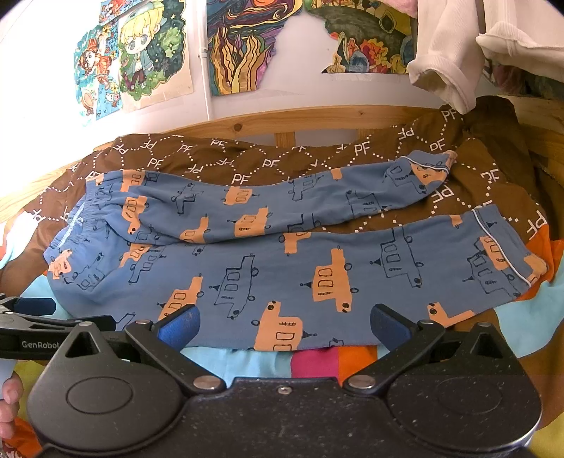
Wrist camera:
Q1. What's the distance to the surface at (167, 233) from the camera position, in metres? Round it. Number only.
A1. 0.38

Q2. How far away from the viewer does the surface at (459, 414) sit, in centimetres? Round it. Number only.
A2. 4

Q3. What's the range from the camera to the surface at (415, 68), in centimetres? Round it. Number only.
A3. 30

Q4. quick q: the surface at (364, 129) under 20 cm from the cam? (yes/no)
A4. No

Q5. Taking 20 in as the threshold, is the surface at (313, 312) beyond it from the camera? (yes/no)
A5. No

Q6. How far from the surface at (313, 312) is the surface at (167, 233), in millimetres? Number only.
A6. 257

